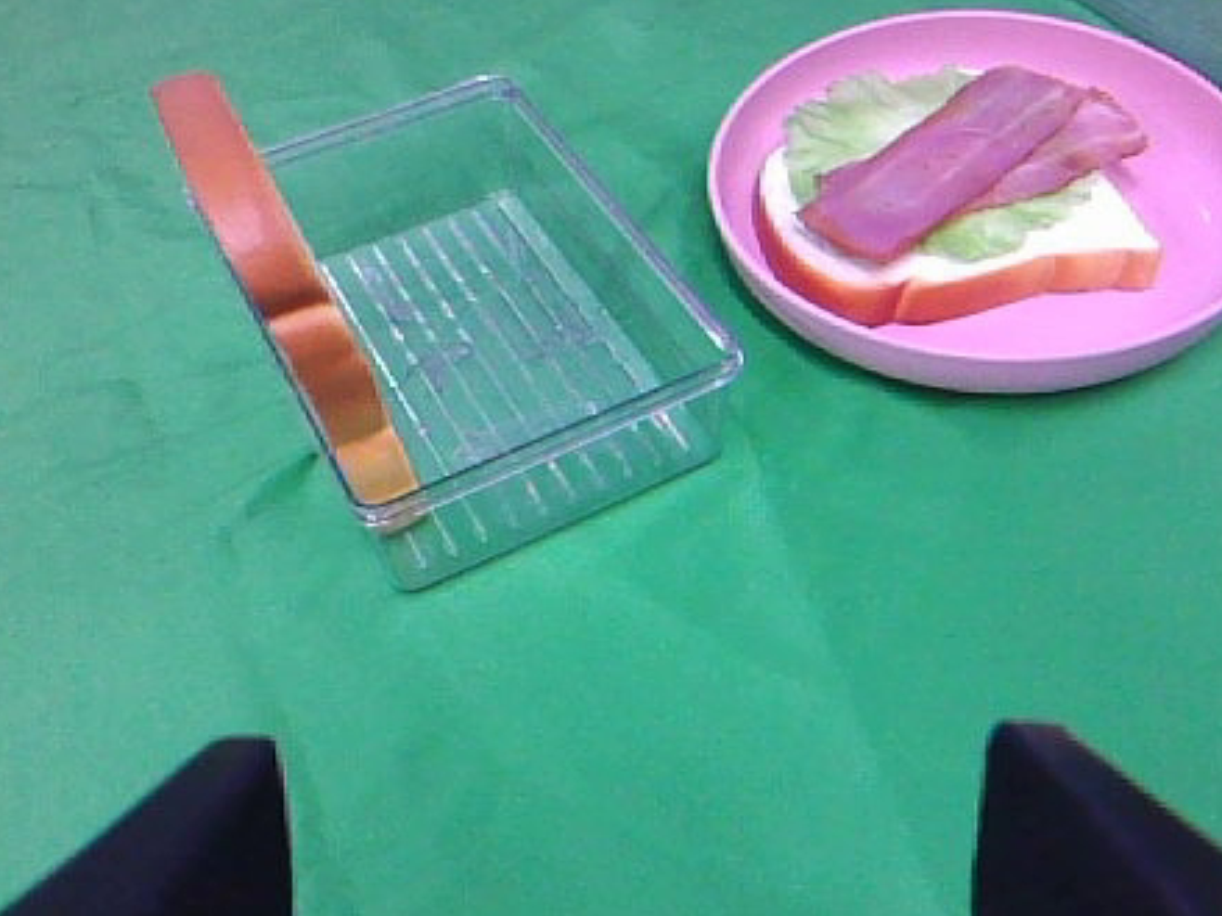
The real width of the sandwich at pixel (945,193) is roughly 14 centimetres.
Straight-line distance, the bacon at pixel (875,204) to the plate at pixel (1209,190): 14 centimetres.
